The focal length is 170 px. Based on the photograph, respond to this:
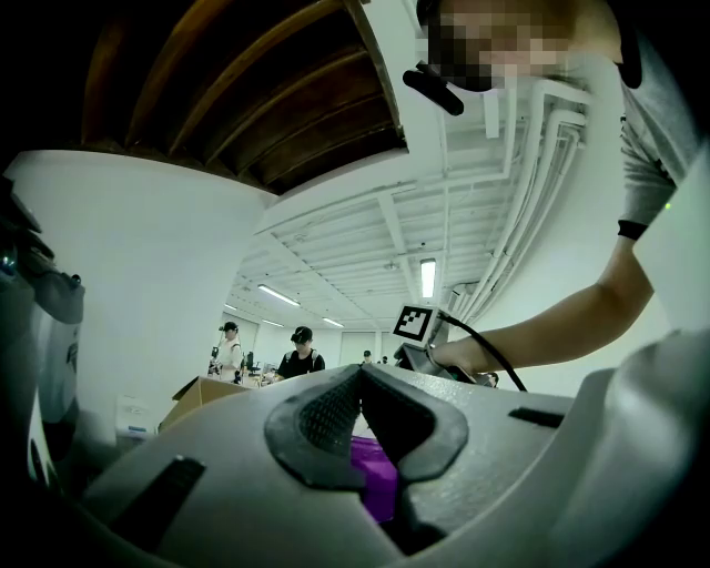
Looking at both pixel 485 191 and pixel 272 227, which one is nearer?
pixel 485 191

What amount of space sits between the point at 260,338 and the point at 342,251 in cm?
455.6

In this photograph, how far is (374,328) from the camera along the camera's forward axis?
512.3 centimetres

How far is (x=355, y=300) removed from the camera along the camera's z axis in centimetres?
427.3

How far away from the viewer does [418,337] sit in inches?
8.64

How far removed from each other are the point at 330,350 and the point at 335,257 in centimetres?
365.2

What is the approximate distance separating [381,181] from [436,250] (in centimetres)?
118.6

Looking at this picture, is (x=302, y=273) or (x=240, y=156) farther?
(x=302, y=273)

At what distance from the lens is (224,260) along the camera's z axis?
3.790 feet

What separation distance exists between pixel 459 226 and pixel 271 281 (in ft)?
12.183

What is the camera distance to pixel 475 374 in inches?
7.22

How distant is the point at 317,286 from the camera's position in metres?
3.454

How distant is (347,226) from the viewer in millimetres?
2069

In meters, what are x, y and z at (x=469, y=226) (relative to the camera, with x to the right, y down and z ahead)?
(1.404, -0.707, 1.811)

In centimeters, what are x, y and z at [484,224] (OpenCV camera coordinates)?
(157.0, -72.9, 172.7)

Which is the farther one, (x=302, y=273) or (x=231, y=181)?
(x=302, y=273)

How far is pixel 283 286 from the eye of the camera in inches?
150.55
